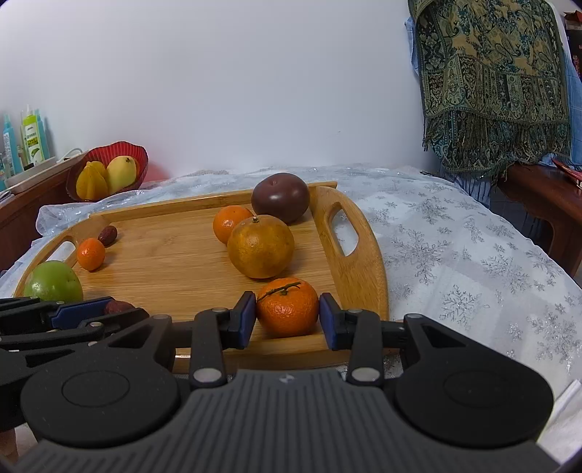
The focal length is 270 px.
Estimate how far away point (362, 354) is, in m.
0.07
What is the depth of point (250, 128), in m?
0.62
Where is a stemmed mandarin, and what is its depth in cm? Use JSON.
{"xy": [288, 306], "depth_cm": 13.3}
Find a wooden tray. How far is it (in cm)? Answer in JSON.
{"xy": [174, 261], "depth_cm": 24.5}
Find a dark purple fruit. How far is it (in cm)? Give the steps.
Position in the image: (280, 197)
Endpoints: (254, 187), (309, 205)
Apparent size = √((309 − 254)² + (205 − 187)²) = 58 px
Actual size ≈ 6.2 cm
Depth = focal length × actual size / apparent size = 270 × 6.2 / 58 = 28.9 cm
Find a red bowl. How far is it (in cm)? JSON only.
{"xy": [117, 150], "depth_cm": 56.4}
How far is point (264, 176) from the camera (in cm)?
52.2
